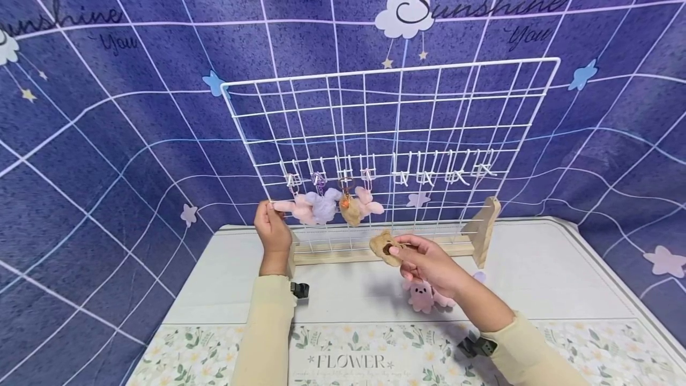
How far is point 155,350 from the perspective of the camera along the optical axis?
1.684 ft

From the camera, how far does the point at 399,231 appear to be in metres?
0.729

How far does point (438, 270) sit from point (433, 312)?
0.193m

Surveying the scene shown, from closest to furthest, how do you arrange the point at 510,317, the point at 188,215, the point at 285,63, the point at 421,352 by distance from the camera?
the point at 510,317 → the point at 285,63 → the point at 421,352 → the point at 188,215

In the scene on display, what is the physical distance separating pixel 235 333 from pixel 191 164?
1.389 feet

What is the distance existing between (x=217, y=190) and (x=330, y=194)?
0.353 metres

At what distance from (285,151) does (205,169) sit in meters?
0.224

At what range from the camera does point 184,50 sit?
0.408m

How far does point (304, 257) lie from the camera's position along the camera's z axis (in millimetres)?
640

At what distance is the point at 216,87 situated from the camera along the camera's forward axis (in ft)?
1.472

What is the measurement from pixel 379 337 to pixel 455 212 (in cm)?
43.1

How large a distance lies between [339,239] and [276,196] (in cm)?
21.2

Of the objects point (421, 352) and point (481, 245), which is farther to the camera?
point (481, 245)

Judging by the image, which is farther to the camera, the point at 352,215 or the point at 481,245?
the point at 481,245

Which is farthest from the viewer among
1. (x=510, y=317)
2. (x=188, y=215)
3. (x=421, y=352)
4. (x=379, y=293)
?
(x=188, y=215)

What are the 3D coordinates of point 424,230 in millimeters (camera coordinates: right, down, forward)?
(220, 123, 748)

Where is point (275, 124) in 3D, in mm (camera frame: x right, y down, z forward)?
(-140, -143, 481)

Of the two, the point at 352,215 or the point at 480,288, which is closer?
the point at 480,288

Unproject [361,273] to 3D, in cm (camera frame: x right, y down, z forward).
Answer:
(2.8, 21.4, 61.3)

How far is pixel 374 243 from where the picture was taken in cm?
44.1

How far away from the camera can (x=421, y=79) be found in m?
0.402

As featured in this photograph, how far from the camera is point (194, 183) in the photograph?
64.0cm

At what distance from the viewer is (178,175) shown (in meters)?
0.604
